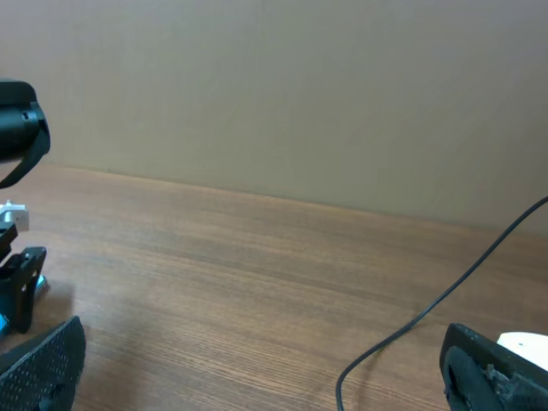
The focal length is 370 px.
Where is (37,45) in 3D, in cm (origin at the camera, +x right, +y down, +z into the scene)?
(-44.1, -29.9, 66.9)

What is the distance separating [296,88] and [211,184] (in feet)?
0.77

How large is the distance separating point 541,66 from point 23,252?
0.63 metres

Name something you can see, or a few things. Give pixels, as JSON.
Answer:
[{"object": "cable", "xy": [429, 309]}]

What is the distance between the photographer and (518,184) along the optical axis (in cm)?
54.3

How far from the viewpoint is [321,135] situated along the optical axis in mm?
594

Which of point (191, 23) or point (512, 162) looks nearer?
point (512, 162)

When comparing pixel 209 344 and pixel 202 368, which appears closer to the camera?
pixel 202 368

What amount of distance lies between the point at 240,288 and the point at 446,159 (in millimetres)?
365

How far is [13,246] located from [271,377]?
0.39 metres

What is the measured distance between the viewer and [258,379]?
1.001ft

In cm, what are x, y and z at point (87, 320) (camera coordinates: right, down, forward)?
(-18.3, 11.3, 35.6)

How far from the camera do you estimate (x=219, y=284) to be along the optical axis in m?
0.42

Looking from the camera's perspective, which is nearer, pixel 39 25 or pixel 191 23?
pixel 191 23

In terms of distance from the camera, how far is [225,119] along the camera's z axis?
2.058 ft

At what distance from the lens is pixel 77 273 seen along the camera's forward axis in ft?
1.39

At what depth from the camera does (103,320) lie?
1.177 ft

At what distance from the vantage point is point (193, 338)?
342 mm
